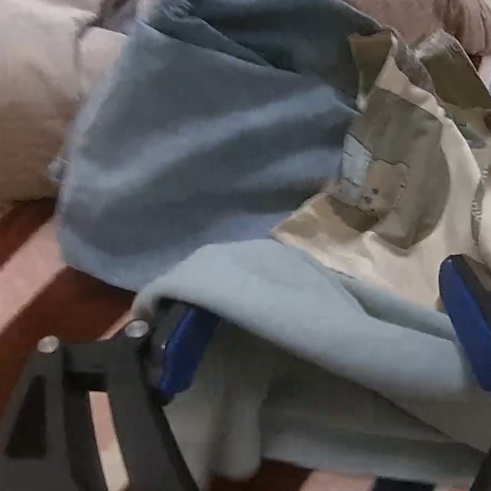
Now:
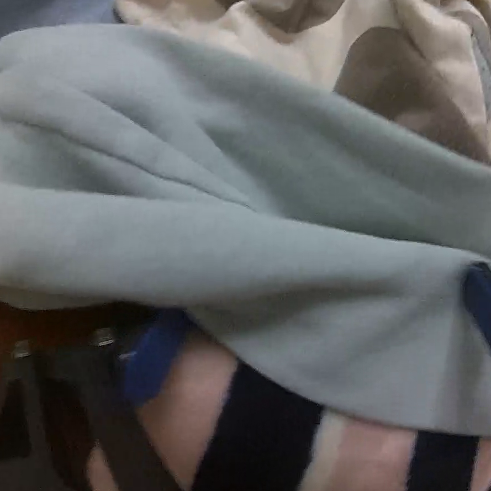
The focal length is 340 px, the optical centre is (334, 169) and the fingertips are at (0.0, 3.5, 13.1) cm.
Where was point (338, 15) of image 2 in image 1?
[441, 227]
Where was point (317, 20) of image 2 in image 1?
[426, 232]
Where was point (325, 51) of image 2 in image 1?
[434, 258]
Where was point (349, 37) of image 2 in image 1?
[450, 249]
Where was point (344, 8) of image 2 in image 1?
[444, 219]
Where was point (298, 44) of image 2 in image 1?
[414, 254]
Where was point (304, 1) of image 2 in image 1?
[414, 220]
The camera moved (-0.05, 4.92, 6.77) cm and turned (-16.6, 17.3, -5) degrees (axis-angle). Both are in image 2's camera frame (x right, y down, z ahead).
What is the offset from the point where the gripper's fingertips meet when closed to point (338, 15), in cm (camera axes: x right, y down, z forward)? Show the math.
Same point in image 1: (441, 227)
Lens distortion: too large to triangulate
Estimated depth ≈ 14.8 cm
Right of the camera ≈ 0.2 cm
Down from the camera ≈ -7.2 cm
Offset = (right, down, depth) - fingertips = (0.2, -7.2, 14.8) - (0.0, 3.5, 13.1) = (0.2, -10.7, 1.7) cm
Between the fingers? no
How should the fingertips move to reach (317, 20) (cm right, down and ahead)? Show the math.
Same point in image 1: (426, 232)
Lens distortion: too large to triangulate
Estimated depth ≈ 14.6 cm
Right of the camera ≈ -0.8 cm
Down from the camera ≈ -6.9 cm
Offset = (right, down, depth) - fingertips = (-0.8, -6.9, 14.6) - (0.0, 3.5, 13.1) = (-0.8, -10.4, 1.5) cm
Between the fingers? no
